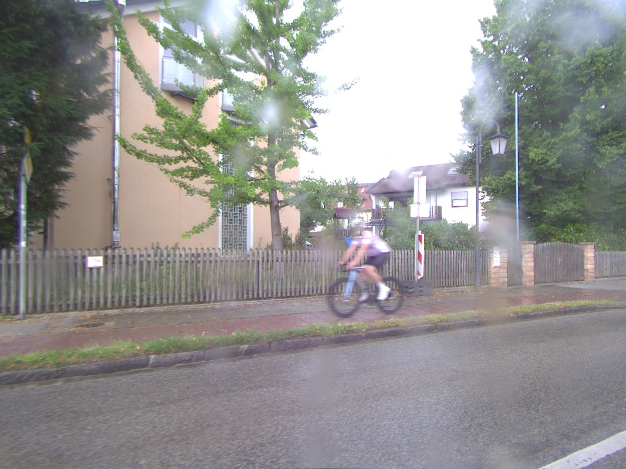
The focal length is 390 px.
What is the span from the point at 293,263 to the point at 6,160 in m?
5.10

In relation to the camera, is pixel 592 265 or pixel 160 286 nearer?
pixel 160 286

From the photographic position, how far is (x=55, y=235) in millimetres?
11240

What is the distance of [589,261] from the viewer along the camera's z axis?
574 inches

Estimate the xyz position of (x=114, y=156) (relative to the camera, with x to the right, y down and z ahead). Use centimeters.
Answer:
(-622, -234, 1238)

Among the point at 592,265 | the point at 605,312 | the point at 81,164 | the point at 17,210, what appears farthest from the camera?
the point at 592,265

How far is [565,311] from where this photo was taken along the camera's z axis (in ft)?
25.8

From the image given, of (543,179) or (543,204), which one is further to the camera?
(543,179)

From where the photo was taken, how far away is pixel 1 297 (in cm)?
653

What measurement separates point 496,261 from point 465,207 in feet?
79.2

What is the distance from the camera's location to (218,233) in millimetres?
15624

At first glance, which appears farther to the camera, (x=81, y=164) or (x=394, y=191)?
(x=394, y=191)

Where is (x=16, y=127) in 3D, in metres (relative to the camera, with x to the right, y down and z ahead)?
(-4.46, -1.55, 5.99)

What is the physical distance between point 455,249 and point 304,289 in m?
4.94

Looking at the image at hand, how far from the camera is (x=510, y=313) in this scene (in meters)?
7.30

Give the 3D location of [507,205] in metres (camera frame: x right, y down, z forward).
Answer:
(8.00, -1.14, 15.56)

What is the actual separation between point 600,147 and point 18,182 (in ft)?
53.6

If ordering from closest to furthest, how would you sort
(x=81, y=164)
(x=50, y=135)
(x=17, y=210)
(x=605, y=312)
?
(x=17, y=210) < (x=50, y=135) < (x=605, y=312) < (x=81, y=164)

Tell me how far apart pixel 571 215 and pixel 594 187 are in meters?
1.52

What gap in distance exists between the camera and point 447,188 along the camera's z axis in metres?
35.2

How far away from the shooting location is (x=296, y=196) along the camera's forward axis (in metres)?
8.94

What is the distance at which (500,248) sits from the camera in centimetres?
1178

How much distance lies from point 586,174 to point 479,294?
864 cm
